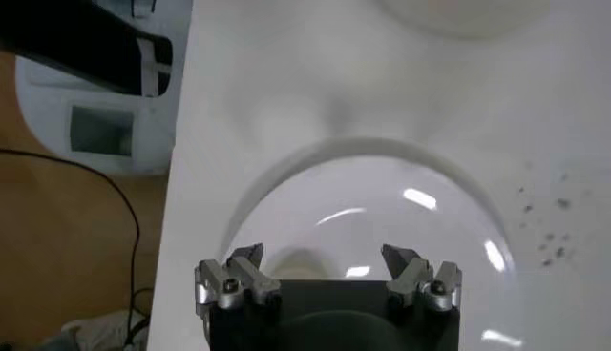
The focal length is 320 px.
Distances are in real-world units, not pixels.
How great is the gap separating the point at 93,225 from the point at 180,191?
3.013 feet

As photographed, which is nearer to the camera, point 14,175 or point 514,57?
point 514,57

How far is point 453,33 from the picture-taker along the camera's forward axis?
361 millimetres

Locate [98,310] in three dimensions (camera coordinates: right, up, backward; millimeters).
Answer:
(-688, -429, -1026)

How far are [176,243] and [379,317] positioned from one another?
26.4 centimetres

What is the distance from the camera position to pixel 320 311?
0.467 ft

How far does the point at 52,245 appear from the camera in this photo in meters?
1.04

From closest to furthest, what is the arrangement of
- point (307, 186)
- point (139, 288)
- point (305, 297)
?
1. point (305, 297)
2. point (307, 186)
3. point (139, 288)

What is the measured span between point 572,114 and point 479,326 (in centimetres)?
26.2

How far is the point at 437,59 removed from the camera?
1.186 feet

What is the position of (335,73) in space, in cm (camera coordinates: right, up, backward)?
(3.0, 11.9, -35.8)

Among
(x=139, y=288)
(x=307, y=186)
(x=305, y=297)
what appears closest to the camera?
(x=305, y=297)

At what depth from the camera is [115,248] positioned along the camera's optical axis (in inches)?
40.93

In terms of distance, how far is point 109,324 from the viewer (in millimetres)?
1010

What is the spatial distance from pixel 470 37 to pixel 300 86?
0.674ft

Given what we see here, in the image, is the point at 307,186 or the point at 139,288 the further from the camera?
the point at 139,288

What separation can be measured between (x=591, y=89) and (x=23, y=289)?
58.80 inches

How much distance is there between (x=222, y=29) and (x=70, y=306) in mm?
1120

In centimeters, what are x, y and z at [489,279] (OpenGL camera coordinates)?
(19.4, -10.9, -33.9)

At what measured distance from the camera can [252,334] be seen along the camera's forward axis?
128 millimetres

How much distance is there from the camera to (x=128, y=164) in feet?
2.87

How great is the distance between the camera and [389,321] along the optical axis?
0.14 m

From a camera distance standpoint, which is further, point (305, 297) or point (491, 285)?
point (491, 285)
